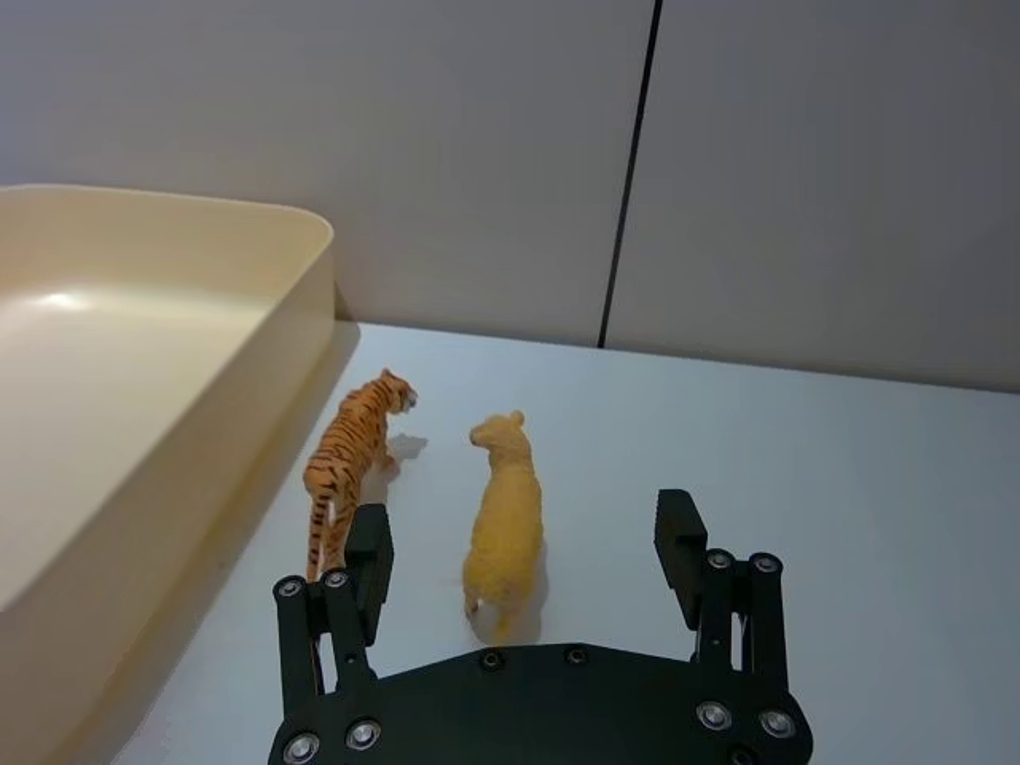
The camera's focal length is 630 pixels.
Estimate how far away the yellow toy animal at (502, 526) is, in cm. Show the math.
Physical size: about 2.7 cm
Opposite edges: (474, 525), (543, 529)
Size in pixels = sqrt((543 - 474)^2 + (529 - 525)^2) = 69 px
Distance = focal length * physical size / size in pixels = 630 * 2.7 / 69 = 24.7 cm
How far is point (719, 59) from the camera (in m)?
0.33
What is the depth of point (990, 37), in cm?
30.7
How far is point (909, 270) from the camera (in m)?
0.38
